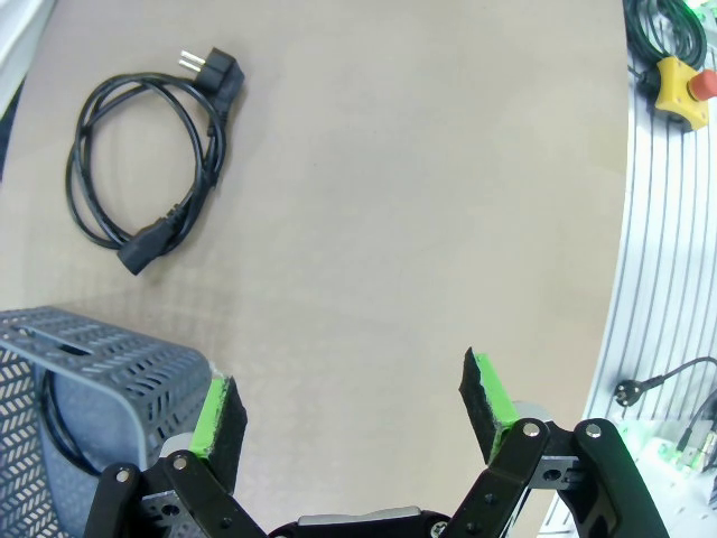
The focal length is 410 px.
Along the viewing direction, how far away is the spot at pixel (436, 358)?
Roughly 29.9 centimeters.
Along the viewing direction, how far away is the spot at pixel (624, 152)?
Roughly 28.3 centimeters.
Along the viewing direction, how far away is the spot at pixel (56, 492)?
Roughly 31.7 centimeters.
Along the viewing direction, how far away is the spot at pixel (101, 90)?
Roughly 26.6 centimeters.
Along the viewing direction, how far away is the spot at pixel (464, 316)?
Roughly 29.6 centimeters.
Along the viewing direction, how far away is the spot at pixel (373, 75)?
Roughly 28.5 centimeters.
